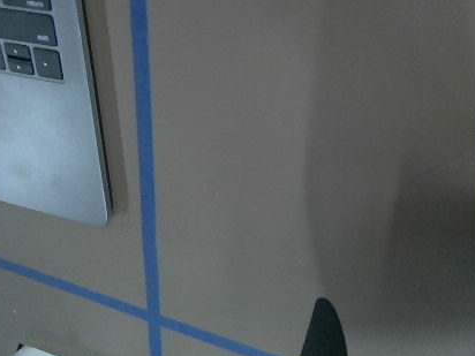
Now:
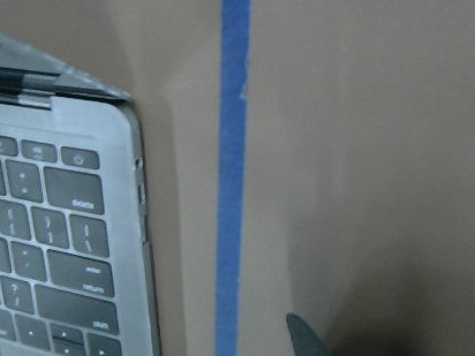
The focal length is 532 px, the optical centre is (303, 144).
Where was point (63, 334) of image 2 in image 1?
[15, 52]
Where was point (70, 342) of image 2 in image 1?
[21, 59]
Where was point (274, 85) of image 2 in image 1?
out of view
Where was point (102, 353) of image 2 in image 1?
[45, 64]
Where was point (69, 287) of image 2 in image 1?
[17, 5]
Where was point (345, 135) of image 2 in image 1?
out of view
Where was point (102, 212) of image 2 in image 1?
out of view
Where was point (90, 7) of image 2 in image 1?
out of view
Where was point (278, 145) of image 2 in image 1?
out of view
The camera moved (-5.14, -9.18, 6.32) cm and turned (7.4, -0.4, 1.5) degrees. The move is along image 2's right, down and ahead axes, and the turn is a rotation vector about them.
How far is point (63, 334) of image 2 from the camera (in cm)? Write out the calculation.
Same point in image 1: (15, 52)
Lens distortion: small
With the camera's turn undone = (15, 52) rotated by (-7.4, 0.4, -1.5) degrees = (22, 129)
Disparity in y = 129 − 334 = -205 px
Pixels from centre = 129 − 144 = -15 px
Depth = (focal length × move down − pixels from centre × move ahead) / disparity = (532 × (-9.18) − (-15) × 6.32) / (-205) = (-4883.76 − (-94.8)) / (-205) = -4788.96 / (-205) = 23.4 cm
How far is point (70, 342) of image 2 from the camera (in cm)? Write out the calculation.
Same point in image 1: (21, 59)
Lens distortion: small
With the camera's turn undone = (21, 59) rotated by (-7.4, 0.4, -1.5) degrees = (28, 136)
Disparity in y = 136 − 342 = -206 px
Pixels from centre = 136 − 144 = -8 px
Depth = (focal length × move down − pixels from centre × move ahead) / disparity = (532 × (-9.18) − (-8) × 6.32) / (-206) = (-4883.76 − (-50.56)) / (-206) = -4833.2 / (-206) = 23.5 cm
